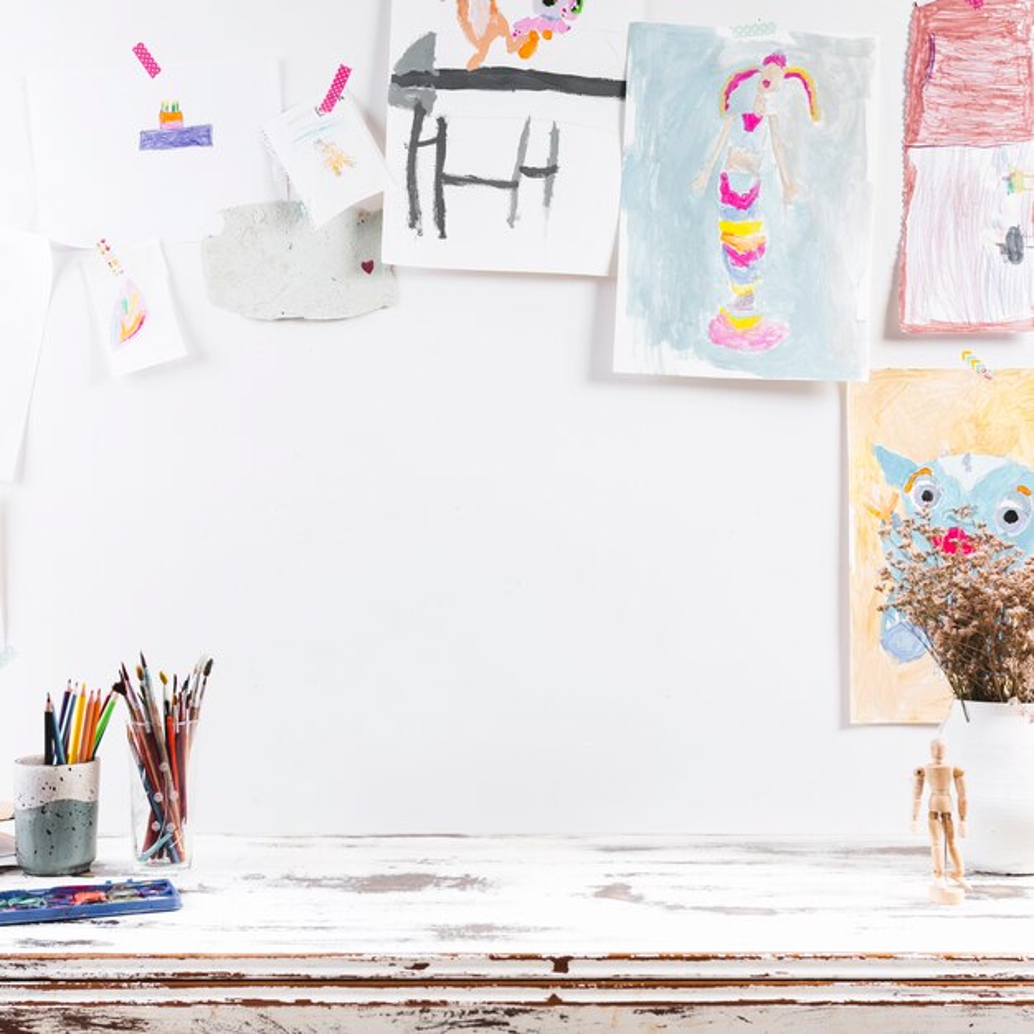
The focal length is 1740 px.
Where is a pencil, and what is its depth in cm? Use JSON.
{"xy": [48, 732], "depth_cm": 138.6}
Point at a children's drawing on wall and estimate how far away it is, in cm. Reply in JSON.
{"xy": [744, 207], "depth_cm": 157.6}
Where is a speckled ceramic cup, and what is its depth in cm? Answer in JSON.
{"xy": [56, 816], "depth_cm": 137.1}
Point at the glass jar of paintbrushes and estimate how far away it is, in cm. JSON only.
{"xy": [162, 760], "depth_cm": 140.0}
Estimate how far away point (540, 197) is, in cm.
157.4
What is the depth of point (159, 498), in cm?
158.4
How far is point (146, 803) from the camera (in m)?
1.400
